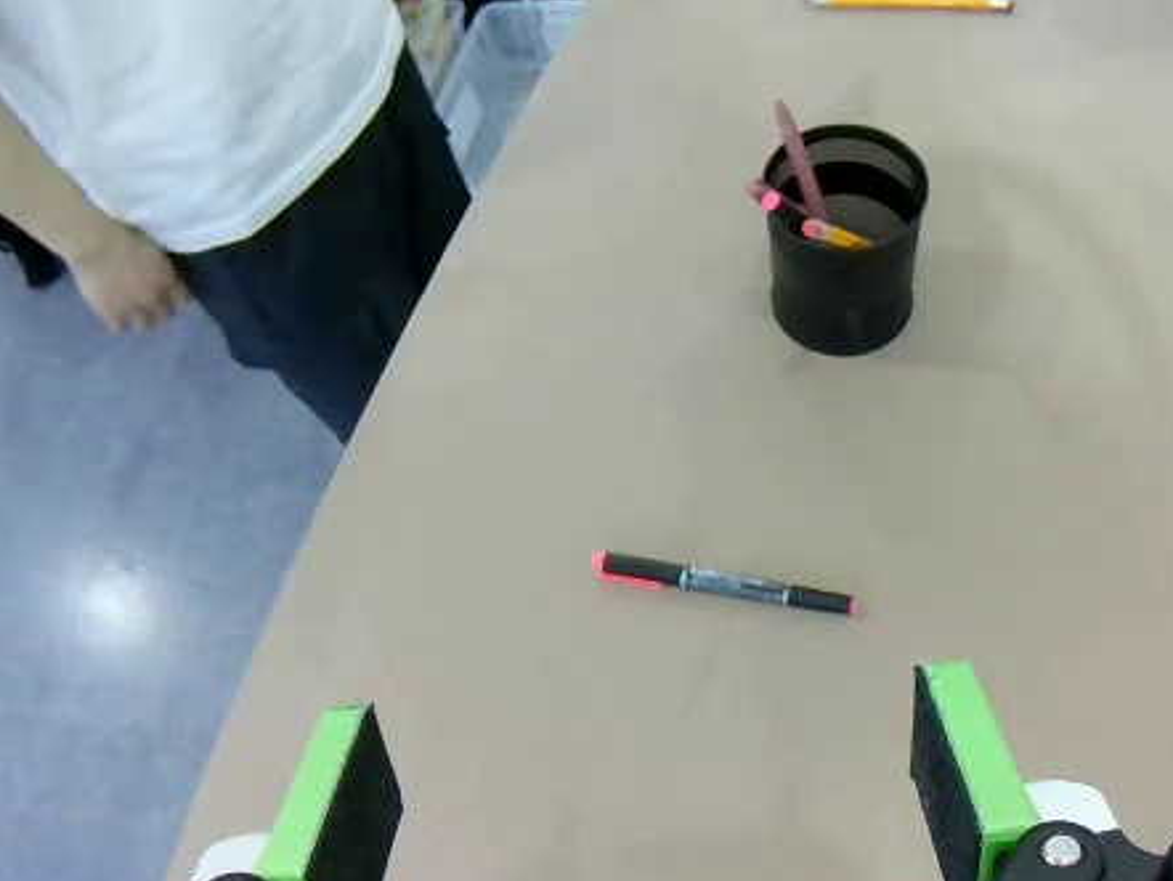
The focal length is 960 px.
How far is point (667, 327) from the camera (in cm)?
55.8
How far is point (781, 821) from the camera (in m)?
0.429
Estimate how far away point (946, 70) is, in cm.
61.2
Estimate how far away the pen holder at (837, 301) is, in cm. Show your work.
True span ≈ 12.4 cm
Edges: (826, 351), (857, 125)
Span in the image = √((857 − 826)² + (351 − 125)²) = 228 px
Distance = focal length × true span ÷ span in the image = 960 × 12.4 ÷ 228 = 52.2 cm
